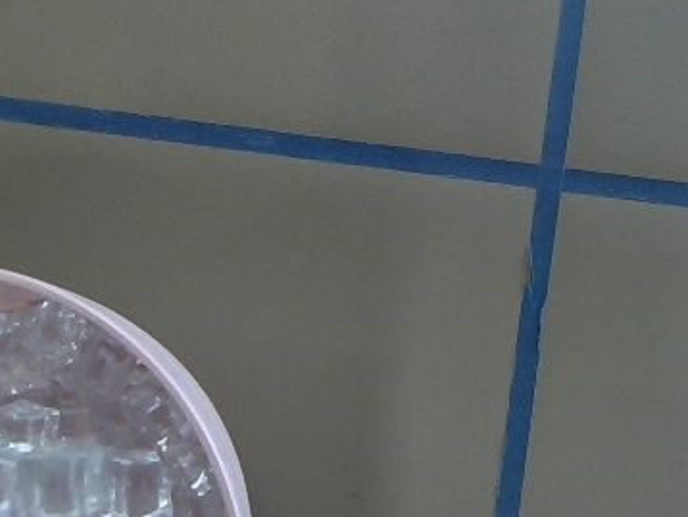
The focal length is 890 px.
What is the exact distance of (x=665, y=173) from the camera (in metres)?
0.353

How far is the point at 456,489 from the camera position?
1.205 feet

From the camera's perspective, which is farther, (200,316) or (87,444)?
(200,316)

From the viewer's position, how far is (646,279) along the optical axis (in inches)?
13.96

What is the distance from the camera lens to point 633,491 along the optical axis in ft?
1.171

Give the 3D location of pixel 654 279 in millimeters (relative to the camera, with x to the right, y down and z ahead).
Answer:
(127, 9, 354)

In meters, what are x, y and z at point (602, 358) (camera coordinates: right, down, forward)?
(0.106, 0.041, 0.358)

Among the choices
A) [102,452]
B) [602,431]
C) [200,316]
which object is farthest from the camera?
[200,316]

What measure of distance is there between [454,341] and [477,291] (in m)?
0.023

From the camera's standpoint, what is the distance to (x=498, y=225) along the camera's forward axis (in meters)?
0.363

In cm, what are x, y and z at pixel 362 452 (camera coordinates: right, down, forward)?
(0.8, 7.9, 37.3)

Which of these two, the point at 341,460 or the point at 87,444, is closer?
the point at 87,444

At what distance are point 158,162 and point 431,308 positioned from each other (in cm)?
13.0

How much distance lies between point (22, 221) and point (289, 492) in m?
0.159

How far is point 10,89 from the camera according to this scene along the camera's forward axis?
392 mm

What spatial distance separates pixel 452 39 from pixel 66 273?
0.189m

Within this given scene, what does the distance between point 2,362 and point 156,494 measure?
0.075m

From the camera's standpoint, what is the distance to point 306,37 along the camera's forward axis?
0.373 metres

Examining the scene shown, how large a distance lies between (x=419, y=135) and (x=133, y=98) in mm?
122

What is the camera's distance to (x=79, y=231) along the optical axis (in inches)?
15.29

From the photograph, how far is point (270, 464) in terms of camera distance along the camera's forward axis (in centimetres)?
37.8

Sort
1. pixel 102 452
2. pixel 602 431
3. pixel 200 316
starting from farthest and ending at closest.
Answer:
pixel 200 316, pixel 602 431, pixel 102 452

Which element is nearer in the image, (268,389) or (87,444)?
(87,444)
